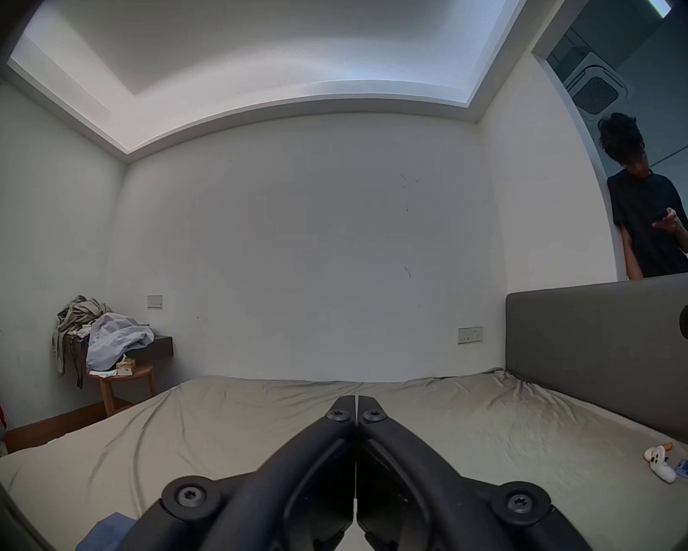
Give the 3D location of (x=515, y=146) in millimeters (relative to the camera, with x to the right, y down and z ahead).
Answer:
(1021, -810, 1090)

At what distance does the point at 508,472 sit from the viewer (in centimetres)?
37.9

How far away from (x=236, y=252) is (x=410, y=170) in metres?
1.236

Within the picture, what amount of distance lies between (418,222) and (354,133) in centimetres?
78.4

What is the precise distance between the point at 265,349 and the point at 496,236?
5.345 ft

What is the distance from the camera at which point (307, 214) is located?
1451 millimetres

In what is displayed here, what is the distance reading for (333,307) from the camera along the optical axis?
53.80 inches

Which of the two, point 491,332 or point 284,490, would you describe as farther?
point 491,332

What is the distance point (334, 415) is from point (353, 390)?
47.80 inches

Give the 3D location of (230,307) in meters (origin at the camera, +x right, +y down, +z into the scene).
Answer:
(-0.712, 0.194, 1.401)

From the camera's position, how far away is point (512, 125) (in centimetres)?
107.1

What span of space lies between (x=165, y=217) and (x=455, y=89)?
2.468 metres

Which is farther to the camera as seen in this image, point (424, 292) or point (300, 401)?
point (424, 292)

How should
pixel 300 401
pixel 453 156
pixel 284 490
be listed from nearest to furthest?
1. pixel 284 490
2. pixel 300 401
3. pixel 453 156

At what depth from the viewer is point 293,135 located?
1.543m

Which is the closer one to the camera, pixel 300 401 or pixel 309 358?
pixel 300 401

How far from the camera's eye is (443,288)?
4.406 feet

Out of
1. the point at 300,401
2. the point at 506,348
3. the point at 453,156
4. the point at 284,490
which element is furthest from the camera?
the point at 453,156

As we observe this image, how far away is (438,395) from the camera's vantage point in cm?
100.9

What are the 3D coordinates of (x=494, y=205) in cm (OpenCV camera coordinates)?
(100.8, -49.1, 138.9)

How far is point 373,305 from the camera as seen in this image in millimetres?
1356

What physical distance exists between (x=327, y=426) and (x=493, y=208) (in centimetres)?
173.3

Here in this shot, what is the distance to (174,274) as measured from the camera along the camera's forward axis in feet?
4.784
